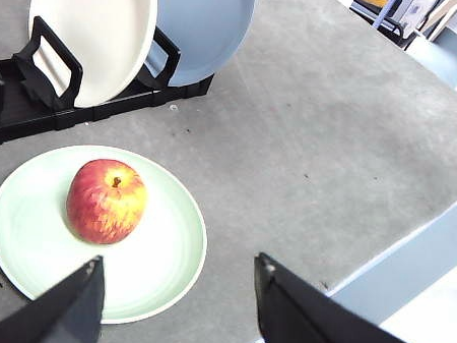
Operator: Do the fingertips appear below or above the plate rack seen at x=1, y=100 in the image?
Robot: below
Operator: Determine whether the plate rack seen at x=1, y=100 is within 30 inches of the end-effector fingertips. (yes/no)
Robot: yes
